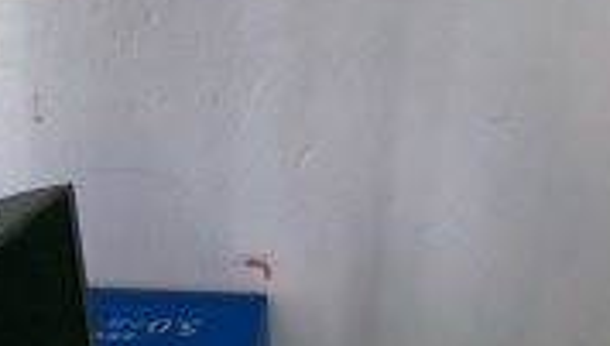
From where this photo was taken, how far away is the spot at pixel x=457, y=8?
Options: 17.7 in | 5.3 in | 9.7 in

9.7 in

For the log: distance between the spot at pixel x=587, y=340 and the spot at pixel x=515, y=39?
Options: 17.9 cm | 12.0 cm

12.0 cm

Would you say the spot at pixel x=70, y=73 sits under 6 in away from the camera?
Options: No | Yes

No

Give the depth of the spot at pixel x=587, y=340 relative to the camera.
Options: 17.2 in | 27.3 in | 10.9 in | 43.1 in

10.9 in

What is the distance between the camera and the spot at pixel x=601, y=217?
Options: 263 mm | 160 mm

263 mm

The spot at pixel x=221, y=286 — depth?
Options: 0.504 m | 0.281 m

0.281 m

